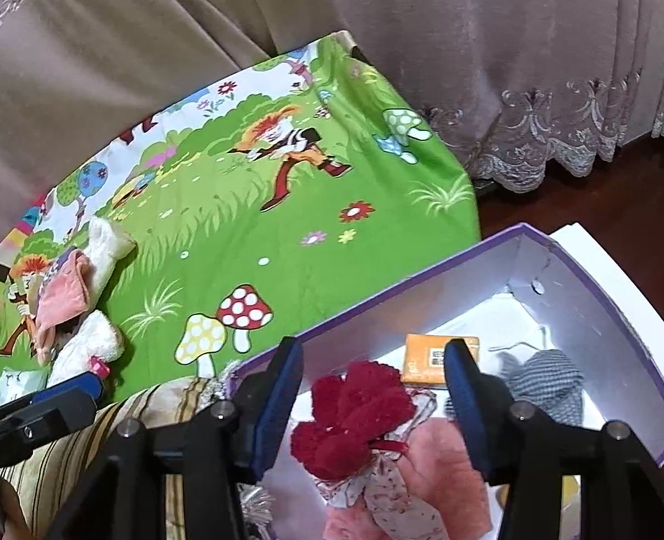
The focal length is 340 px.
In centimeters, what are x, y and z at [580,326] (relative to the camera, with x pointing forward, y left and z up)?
(24.4, -22.2, -5.4)

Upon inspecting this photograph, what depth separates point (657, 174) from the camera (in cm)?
85.1

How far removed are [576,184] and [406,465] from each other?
1.177 meters

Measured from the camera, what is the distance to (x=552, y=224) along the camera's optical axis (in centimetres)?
92.2

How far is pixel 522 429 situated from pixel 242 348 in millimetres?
259

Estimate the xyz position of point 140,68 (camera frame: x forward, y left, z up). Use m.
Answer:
(0.529, 0.414, 0.404)

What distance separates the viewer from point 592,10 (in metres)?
0.432

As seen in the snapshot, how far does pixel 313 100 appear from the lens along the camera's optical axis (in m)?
0.533

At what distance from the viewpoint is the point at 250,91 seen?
61.5cm

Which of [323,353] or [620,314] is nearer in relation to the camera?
[620,314]

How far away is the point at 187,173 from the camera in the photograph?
1.709 feet

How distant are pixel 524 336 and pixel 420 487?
191 mm

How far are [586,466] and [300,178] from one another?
402 mm

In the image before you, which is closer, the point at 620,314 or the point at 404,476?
the point at 620,314

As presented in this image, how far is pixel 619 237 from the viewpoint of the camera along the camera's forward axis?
0.809m

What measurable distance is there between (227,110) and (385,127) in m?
0.392

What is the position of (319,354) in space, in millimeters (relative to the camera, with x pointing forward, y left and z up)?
(298, 12, -75)

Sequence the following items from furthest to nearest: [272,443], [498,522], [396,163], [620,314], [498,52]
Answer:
[498,52]
[396,163]
[498,522]
[620,314]
[272,443]

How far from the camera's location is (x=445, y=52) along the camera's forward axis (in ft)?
1.899

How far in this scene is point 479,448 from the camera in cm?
7.1

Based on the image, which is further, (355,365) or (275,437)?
(355,365)

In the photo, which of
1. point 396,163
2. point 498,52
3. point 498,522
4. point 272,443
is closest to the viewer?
point 272,443

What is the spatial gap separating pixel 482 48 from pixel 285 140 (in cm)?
51.9
